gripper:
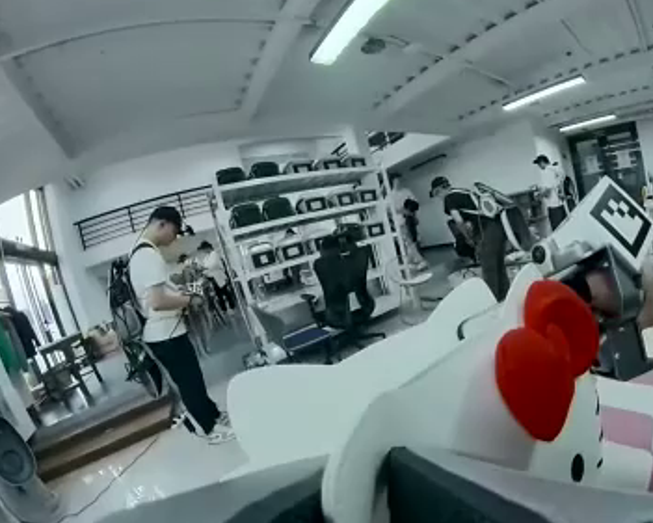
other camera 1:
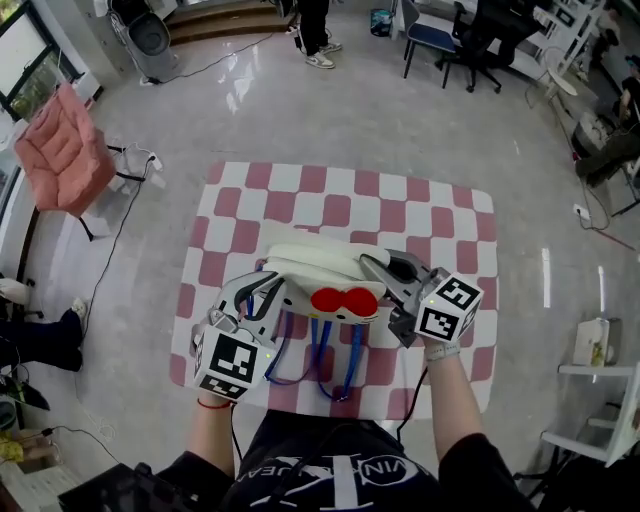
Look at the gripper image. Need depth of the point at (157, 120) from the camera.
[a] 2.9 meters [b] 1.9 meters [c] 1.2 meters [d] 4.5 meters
[a] 2.9 meters
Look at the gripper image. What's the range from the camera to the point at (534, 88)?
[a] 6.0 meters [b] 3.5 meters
[b] 3.5 meters
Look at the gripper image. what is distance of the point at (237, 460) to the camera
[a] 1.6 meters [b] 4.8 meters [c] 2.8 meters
[a] 1.6 meters
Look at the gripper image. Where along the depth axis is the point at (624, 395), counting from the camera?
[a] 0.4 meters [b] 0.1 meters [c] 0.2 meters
[c] 0.2 meters
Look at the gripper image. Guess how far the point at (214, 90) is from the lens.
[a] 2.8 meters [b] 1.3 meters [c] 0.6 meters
[a] 2.8 meters
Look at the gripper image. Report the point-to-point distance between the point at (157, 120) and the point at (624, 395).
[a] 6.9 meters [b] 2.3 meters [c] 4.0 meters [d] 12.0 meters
[c] 4.0 meters
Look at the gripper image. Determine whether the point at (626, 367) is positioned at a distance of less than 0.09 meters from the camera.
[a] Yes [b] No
[b] No
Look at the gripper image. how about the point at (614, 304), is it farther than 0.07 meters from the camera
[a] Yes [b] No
[a] Yes
